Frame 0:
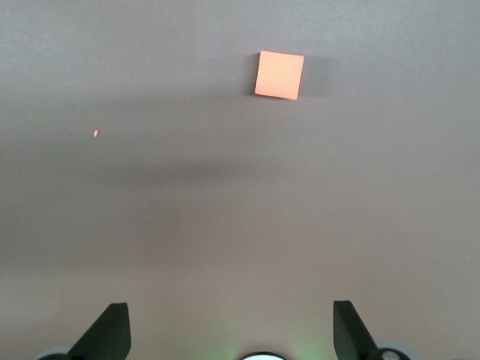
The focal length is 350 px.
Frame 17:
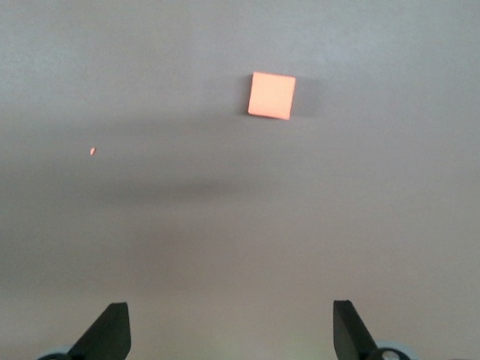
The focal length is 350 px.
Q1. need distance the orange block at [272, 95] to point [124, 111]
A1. 24.8 cm

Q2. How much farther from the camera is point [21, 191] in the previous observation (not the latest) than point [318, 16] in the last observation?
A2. 12.5 cm

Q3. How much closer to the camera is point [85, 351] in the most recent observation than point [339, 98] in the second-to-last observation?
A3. 42.0 cm

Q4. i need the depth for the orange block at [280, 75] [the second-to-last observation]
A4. 48.2 cm

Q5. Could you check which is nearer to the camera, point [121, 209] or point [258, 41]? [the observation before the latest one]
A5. point [258, 41]

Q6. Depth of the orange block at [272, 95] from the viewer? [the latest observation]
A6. 49.9 cm

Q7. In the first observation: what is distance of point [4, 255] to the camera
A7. 69.0 cm

